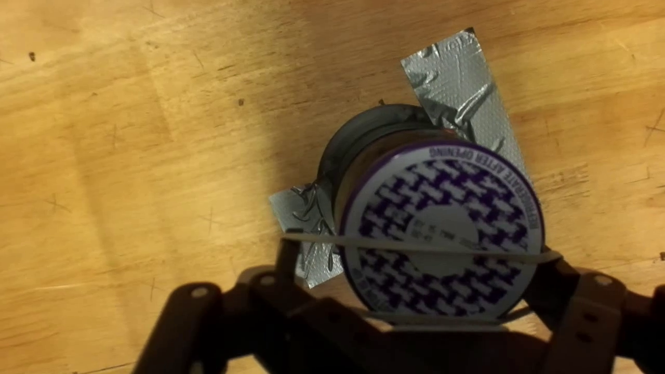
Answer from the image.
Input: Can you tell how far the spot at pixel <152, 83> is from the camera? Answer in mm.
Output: 250 mm
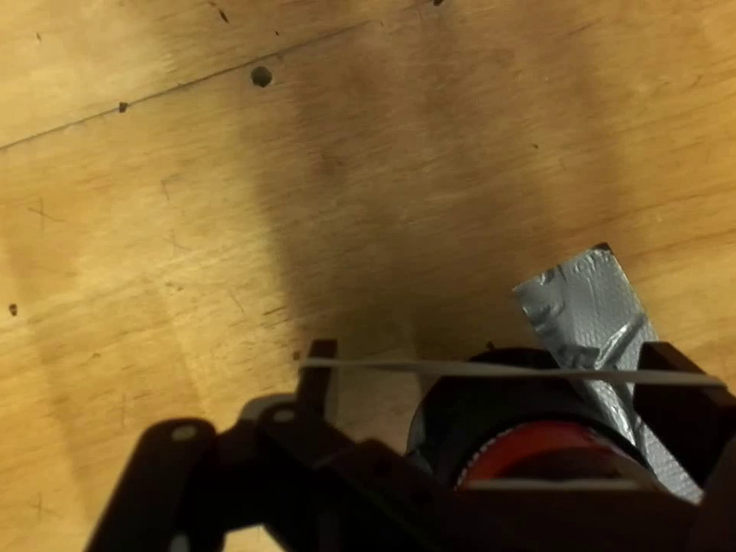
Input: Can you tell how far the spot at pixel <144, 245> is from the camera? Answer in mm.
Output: 273 mm
